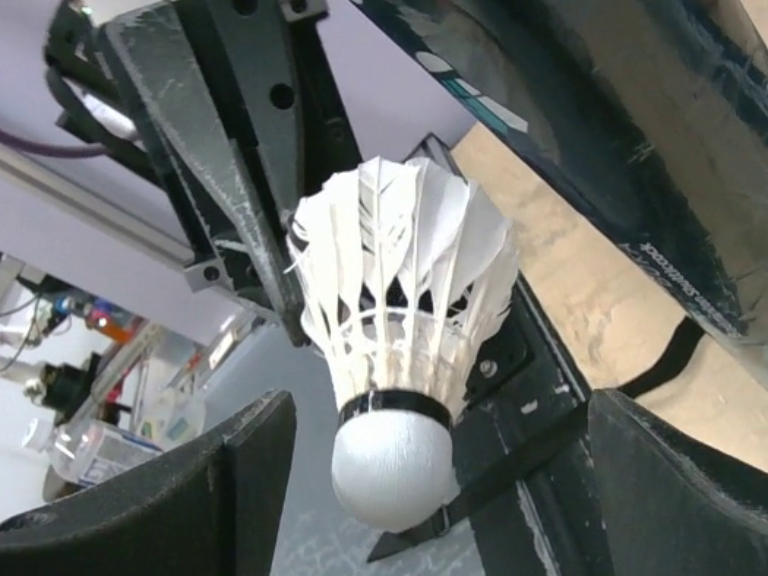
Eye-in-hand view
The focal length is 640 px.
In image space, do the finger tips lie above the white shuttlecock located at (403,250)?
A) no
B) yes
A
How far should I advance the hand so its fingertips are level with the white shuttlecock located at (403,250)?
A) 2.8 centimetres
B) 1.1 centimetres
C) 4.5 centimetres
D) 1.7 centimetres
A
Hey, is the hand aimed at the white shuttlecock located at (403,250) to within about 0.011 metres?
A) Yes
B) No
B
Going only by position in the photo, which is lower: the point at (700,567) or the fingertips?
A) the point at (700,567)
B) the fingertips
A
